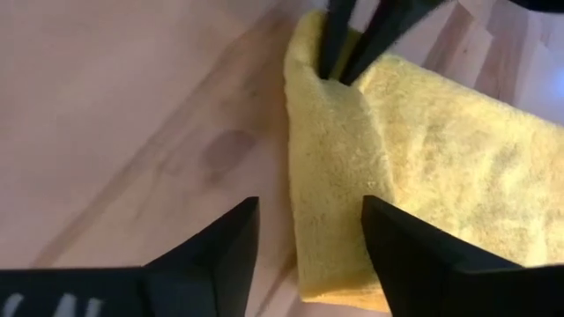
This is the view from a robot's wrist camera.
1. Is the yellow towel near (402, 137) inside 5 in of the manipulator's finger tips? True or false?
true
